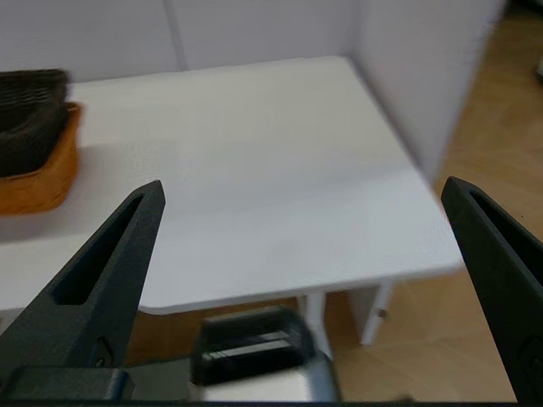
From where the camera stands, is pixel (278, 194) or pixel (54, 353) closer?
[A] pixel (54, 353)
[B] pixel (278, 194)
A

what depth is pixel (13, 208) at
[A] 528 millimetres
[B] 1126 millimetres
A

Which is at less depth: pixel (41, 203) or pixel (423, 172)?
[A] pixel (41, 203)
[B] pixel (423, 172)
A

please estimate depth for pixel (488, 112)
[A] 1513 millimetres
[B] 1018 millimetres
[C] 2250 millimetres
A

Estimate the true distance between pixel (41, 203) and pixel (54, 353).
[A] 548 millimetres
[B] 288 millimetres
A

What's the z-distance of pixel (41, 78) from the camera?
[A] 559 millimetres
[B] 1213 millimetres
A

